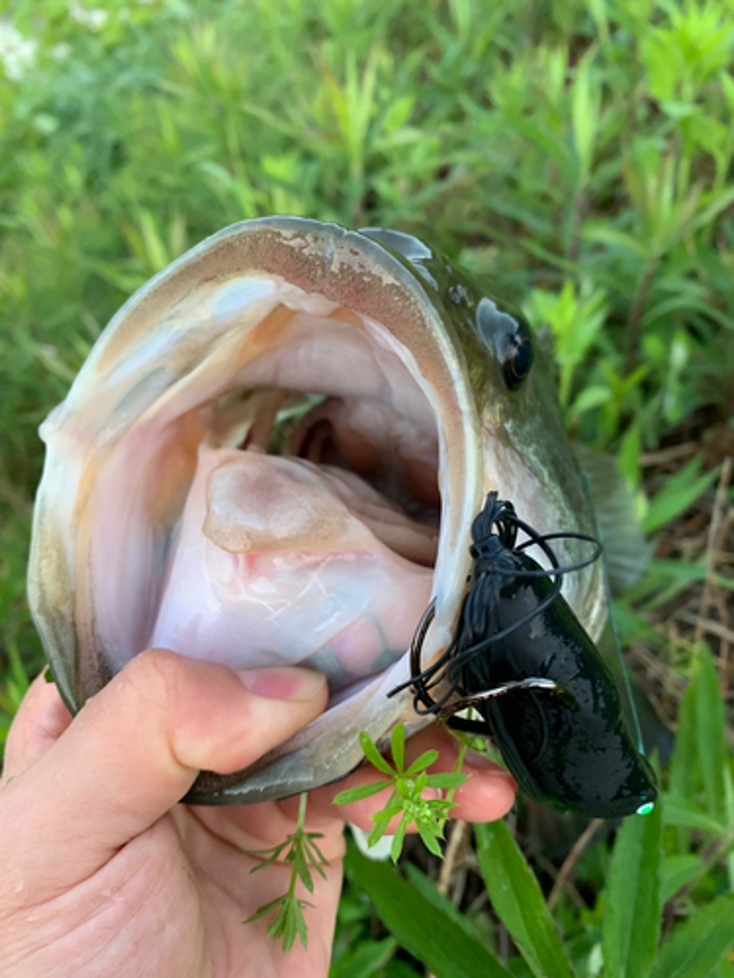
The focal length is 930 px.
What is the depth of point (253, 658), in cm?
20.5
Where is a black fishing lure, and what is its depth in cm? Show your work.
Pixel: (533, 677)
Edges: (474, 521), (599, 814)
Apparent span = sqrt((599 - 474)^2 + (814 - 521)^2) = 319 px
Real span: about 5.8 cm
Depth = focal length * real span / apparent span = 930 * 5.8 / 319 = 16.9 cm
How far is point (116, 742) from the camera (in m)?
0.177
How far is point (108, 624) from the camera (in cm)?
20.2
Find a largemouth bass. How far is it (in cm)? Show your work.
Pixel: (306, 511)
Edges: (53, 669), (505, 306)
Apparent span = sqrt((505 - 53)^2 + (669 - 306)^2) = 580 px
Real span: about 12.5 cm
Depth = focal length * real span / apparent span = 930 * 12.5 / 580 = 20.0 cm
